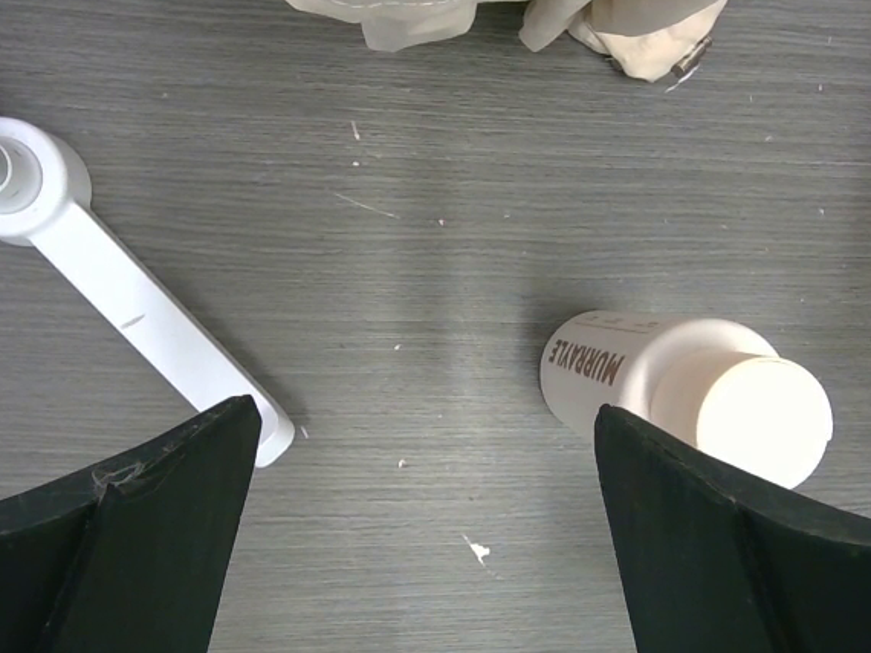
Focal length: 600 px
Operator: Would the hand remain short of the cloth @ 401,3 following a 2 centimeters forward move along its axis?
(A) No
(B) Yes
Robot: (B) Yes
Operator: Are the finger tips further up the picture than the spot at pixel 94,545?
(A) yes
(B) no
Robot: (A) yes
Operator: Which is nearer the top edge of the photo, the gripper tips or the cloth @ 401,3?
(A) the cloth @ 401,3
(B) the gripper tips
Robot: (A) the cloth @ 401,3
